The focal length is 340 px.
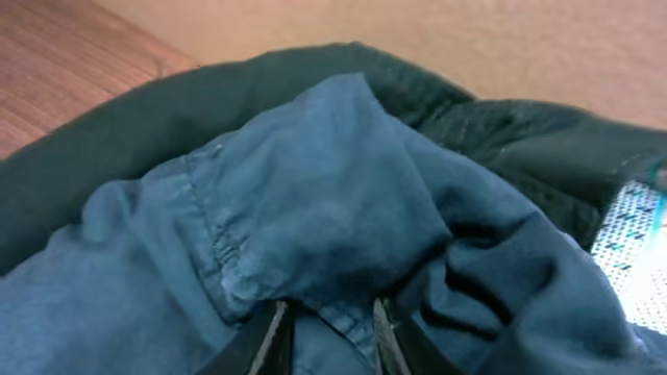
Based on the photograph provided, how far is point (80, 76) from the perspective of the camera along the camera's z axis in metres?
0.200

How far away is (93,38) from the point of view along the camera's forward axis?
0.221m

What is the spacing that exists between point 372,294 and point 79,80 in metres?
0.212

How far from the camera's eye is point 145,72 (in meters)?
0.215

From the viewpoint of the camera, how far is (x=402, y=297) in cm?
10.0

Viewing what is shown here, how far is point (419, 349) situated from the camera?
6.3 cm

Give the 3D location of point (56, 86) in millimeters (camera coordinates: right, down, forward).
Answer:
(-159, -58, 191)

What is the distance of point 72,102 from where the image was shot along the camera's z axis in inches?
7.39

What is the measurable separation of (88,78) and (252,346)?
0.698 ft

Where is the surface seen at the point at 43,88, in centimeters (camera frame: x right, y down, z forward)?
(-16.4, -5.7, 18.8)

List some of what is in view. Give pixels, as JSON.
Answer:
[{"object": "darker black garment", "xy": [520, 124]}]

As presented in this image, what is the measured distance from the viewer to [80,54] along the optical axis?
8.25 inches

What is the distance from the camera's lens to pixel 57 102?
185mm

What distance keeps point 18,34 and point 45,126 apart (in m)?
0.081
